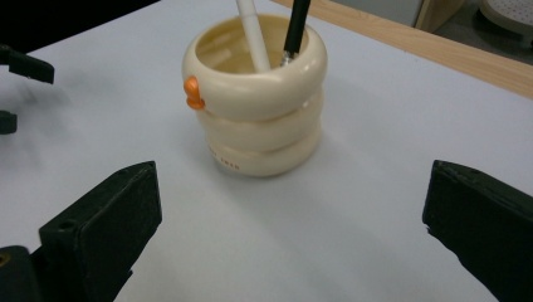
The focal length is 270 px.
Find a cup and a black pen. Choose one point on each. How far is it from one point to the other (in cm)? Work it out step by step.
Cup: pixel (258, 110), depth ~ 16.7 cm
Black pen: pixel (294, 42), depth ~ 18.0 cm
Gap across the image ~ 5.3 cm
Depth gap = 18.0 - 16.7 = 1.3 cm
Distance = sqrt(gap across the image**2 + depth gap**2) = sqrt(5.3**2 + 1.3**2) = 5.5 cm
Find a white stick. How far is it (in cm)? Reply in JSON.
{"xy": [252, 30], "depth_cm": 19.9}
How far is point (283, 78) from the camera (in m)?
0.16
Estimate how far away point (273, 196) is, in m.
0.22
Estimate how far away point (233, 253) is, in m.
0.19
